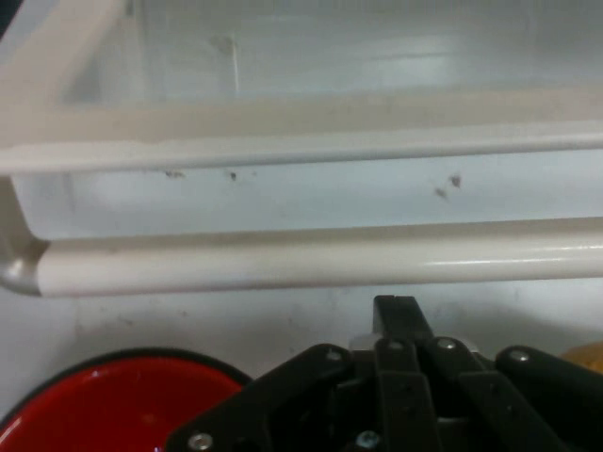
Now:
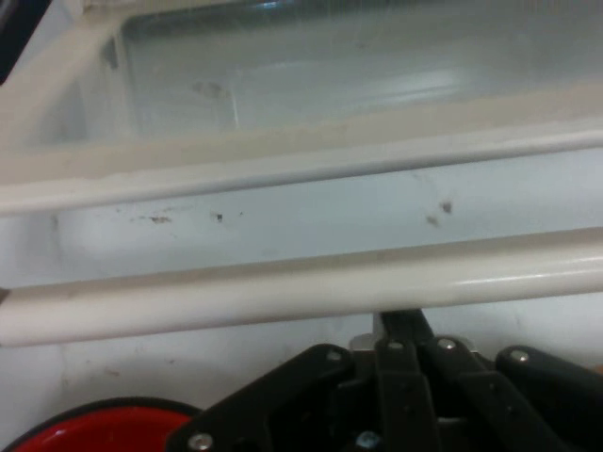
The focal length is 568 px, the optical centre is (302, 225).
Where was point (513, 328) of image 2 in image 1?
[510, 300]
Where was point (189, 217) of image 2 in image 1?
[204, 175]
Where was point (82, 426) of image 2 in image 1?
[108, 371]
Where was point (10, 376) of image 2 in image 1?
[25, 318]
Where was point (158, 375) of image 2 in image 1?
[171, 325]
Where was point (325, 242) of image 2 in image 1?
[336, 208]
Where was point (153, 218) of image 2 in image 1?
[166, 173]
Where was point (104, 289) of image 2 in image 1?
[144, 247]
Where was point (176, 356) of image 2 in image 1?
[189, 308]
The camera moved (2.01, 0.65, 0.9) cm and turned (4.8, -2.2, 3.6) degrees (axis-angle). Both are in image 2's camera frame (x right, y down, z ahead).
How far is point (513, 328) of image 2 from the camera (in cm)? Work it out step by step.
In image 1: (510, 300)
Lens distortion: small
With the camera's turn undone = (510, 300) rotated by (-4.8, 2.2, -3.6) degrees = (544, 336)
Disparity in x = 544 − 513 = 31 px
Pixels from centre = 544 − 302 = 242 px
Depth = (focal length × move right − pixels from centre × move ahead) ÷ disparity = (568 × 2.01 − 242 × 0.9) ÷ 31 = (1141.68 − 217.8) ÷ 31 = 923.88 ÷ 31 = 29.8 cm
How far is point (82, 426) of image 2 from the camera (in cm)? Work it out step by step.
In image 1: (108, 371)
Lens distortion: small
With the camera's turn undone = (108, 371) rotated by (-4.8, 2.2, -3.6) degrees = (138, 432)
Disparity in x = 138 − 82 = 56 px
Pixels from centre = 138 − 302 = -164 px
Depth = (focal length × move right − pixels from centre × move ahead) ÷ disparity = (568 × 2.01 − (-164) × 0.9) ÷ 56 = (1141.68 − (-147.6)) ÷ 56 = 1289.28 ÷ 56 = 23.0 cm
